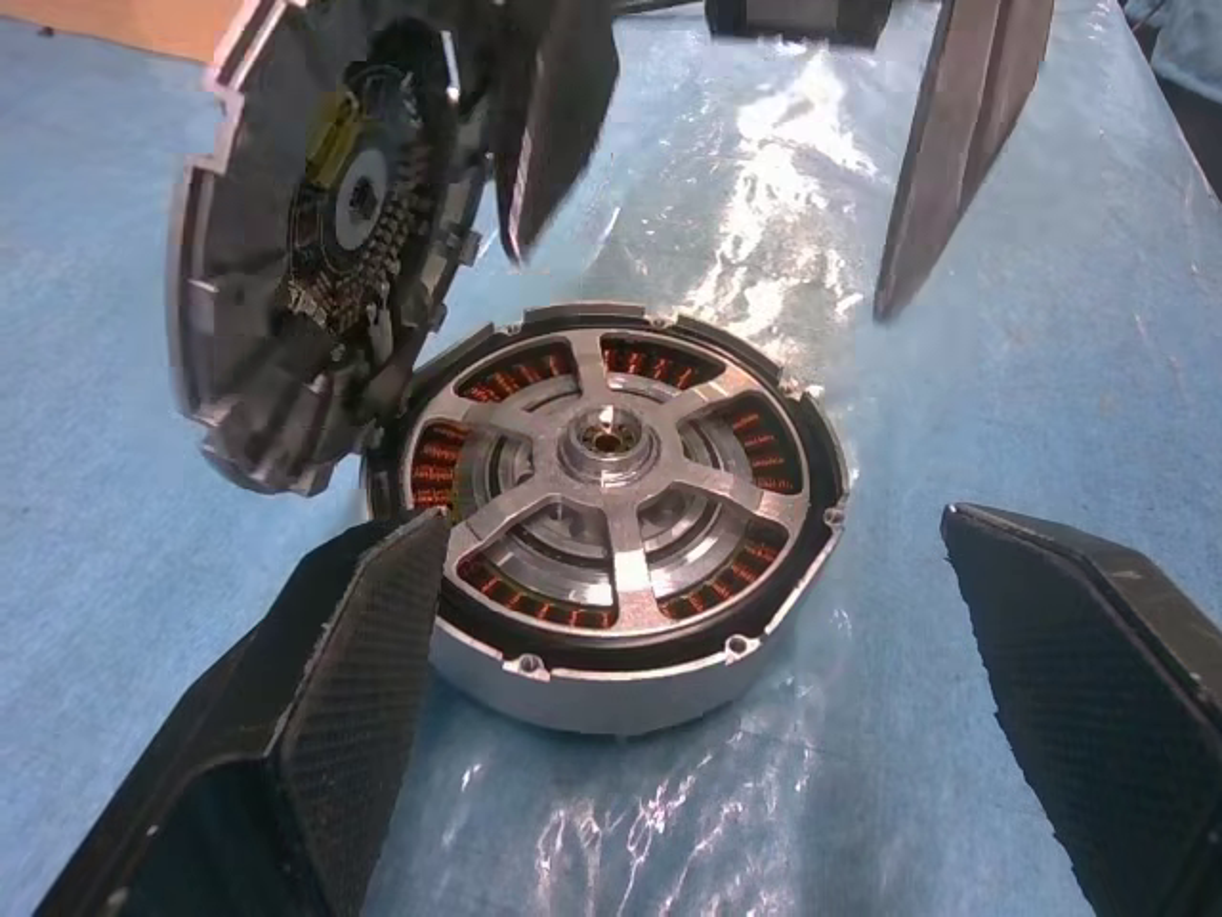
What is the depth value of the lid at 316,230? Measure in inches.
about 4.1 in
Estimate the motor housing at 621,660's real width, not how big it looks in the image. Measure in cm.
about 7.5 cm
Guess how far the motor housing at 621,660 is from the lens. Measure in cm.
about 12.2 cm
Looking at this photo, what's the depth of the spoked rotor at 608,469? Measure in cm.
about 14.0 cm
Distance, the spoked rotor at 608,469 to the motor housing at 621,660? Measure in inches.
about 1.4 in
